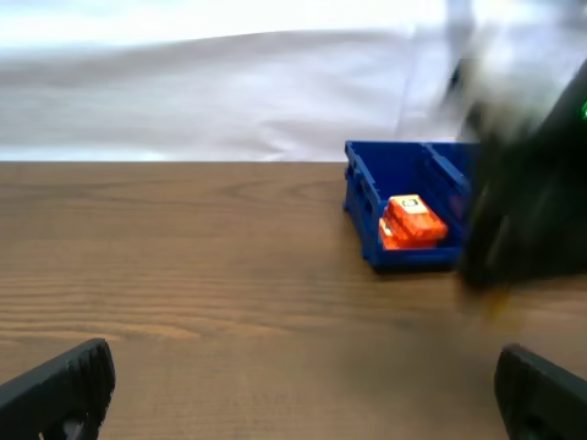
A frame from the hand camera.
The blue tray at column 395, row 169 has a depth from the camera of 0.49 meters.
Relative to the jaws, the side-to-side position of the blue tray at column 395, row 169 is 0.10 meters right.
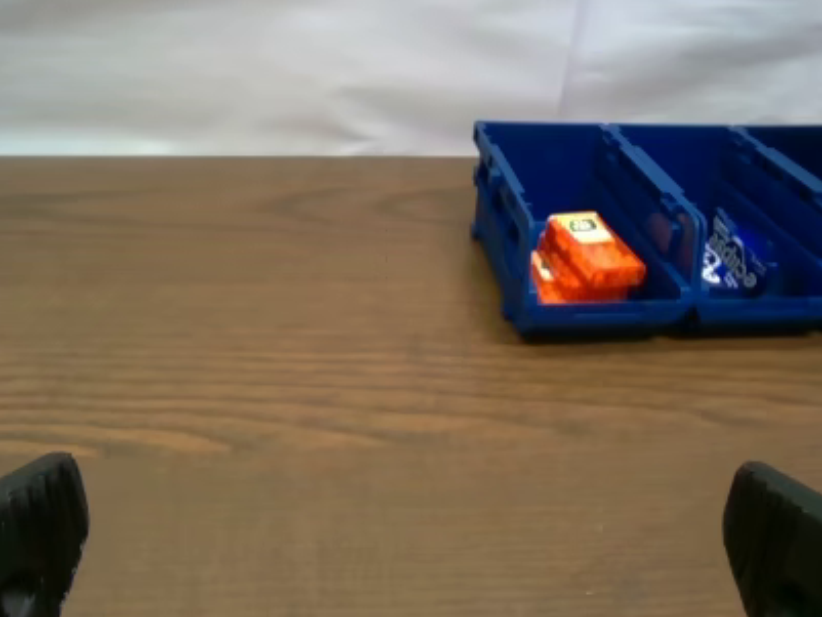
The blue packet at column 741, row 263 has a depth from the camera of 0.42 meters.
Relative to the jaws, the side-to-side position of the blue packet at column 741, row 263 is 0.20 meters right.
